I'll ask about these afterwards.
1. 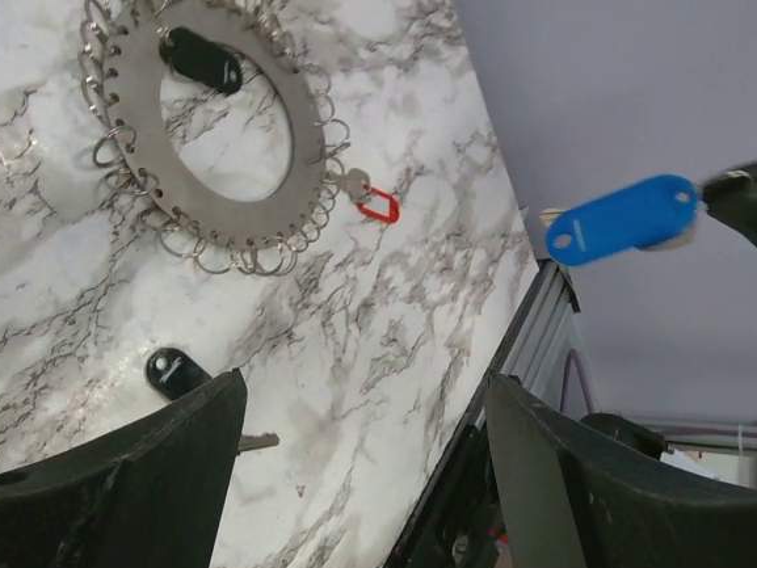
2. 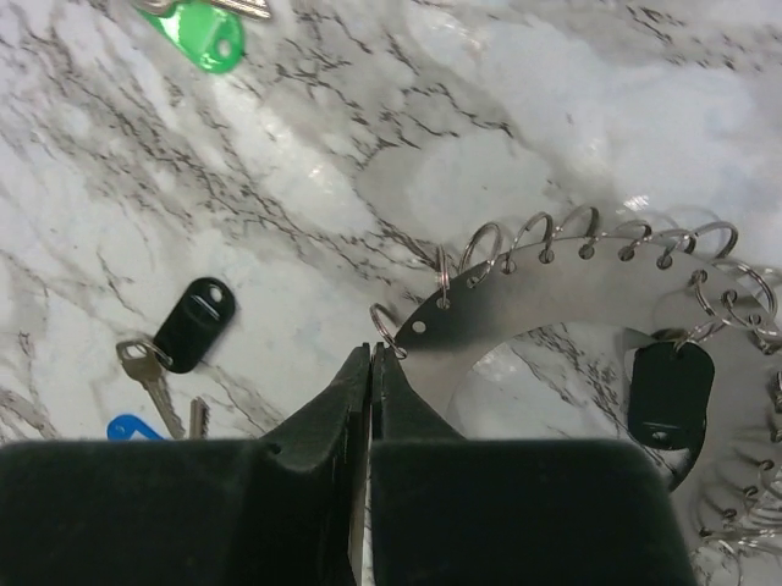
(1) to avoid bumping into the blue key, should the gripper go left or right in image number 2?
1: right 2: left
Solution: 1: right
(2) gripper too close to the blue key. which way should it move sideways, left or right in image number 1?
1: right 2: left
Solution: 2: left
